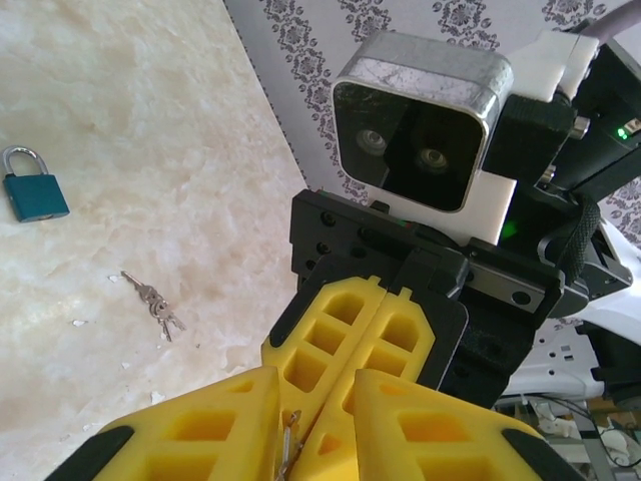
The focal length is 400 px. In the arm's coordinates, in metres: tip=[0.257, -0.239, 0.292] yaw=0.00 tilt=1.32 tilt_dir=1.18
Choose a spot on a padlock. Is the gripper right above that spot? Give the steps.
Padlock: at (36, 197)
Going straight down, the gripper lands: left of the image
Error right in the image ≈ -0.019 m (measured parallel to the ground, though from here the point appears right of the landing spot)
Error up in the image ≈ 0.187 m
Image right, in the arm's axes = (cos(yaw), sin(yaw)) = (cos(0.00), sin(0.00)) = (1.000, 0.000)
Image up, in the arm's axes = (-sin(yaw), cos(yaw)) = (0.000, 1.000)
Move = error right × image right + error up × image up = -0.019 × (1.000, 0.000) + 0.187 × (0.000, 1.000) = (-0.019, 0.187) m
New position = tip + move = (0.257, -0.239) + (-0.019, 0.187) = (0.238, -0.052) m
Length of the move = √((-0.019)² + 0.187²) = 0.188 m
Lined up (within 0.02 m)? 0.188 ≥ 0.02, so no
